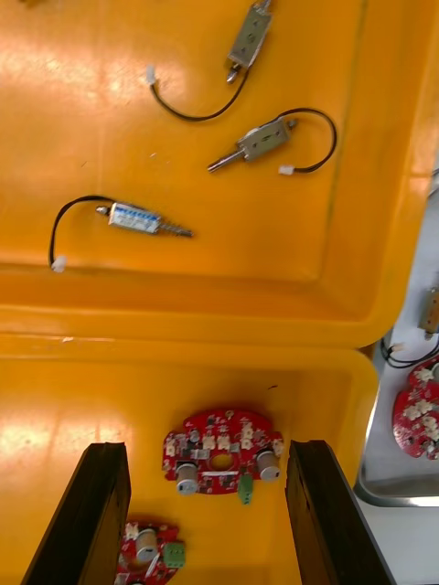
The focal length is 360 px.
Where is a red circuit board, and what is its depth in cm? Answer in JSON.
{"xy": [241, 437], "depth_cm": 26.4}
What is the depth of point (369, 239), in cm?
20.0
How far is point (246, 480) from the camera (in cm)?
28.1
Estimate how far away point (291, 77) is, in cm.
21.7
